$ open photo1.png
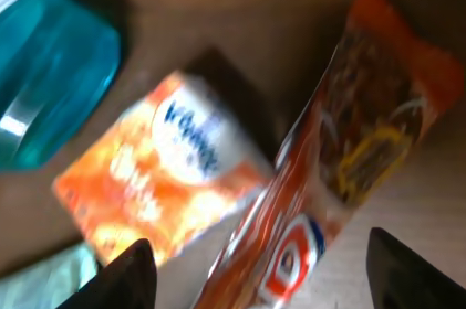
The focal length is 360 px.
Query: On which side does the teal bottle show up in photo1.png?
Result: left
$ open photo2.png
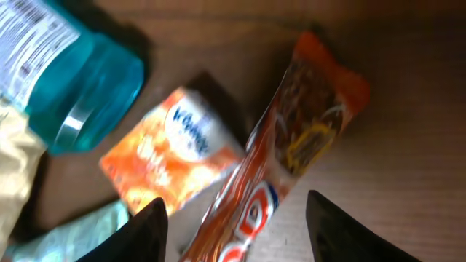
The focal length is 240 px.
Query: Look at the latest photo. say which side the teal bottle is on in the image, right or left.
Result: left
